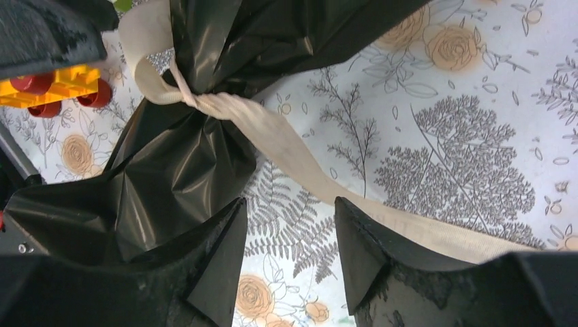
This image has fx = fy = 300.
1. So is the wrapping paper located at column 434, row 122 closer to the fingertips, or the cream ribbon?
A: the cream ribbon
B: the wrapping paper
B
